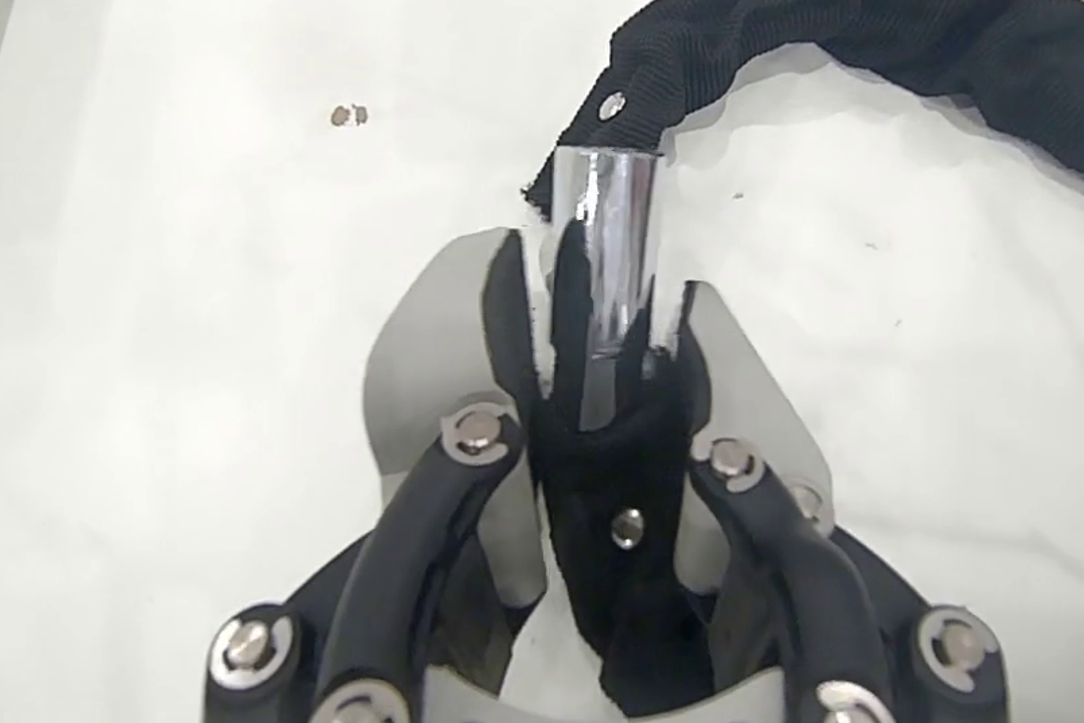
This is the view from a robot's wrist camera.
I need the width of the shiny chrome cylinder at (606, 189). A rough figure will do.
Answer: 18mm
length the shiny chrome cylinder at (606, 189) please
[a] 48mm
[b] 89mm
Answer: a
